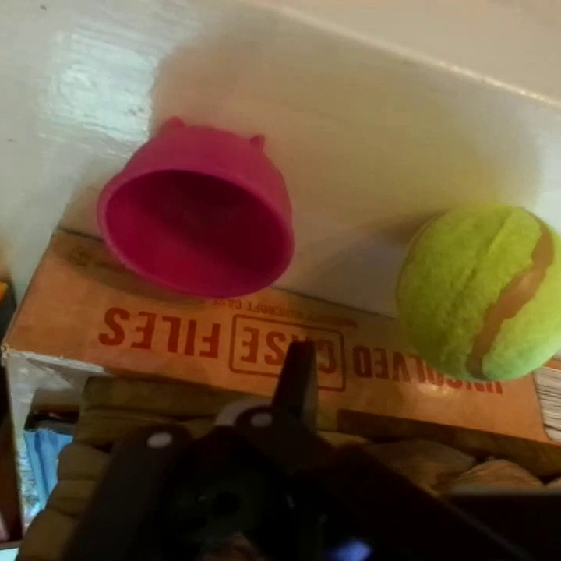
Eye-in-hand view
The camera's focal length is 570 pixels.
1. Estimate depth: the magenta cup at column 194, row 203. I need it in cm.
20.6cm
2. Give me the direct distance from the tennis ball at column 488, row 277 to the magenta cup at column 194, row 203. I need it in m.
0.107m
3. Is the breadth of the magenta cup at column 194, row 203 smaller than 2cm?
no
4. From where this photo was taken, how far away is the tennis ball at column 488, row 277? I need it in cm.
17.7cm
